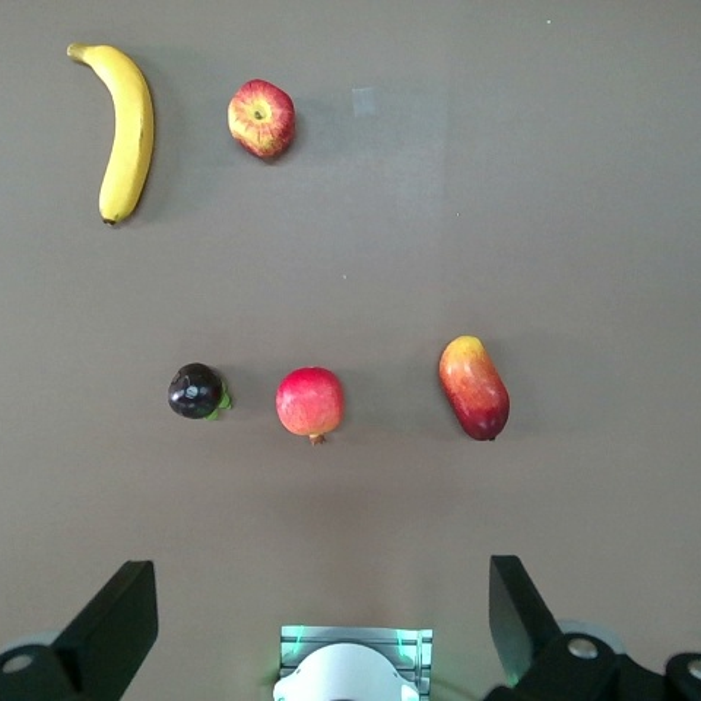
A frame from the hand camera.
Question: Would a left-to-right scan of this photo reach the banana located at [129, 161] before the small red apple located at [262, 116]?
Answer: yes

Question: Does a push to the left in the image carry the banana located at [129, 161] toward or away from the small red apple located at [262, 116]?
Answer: away from

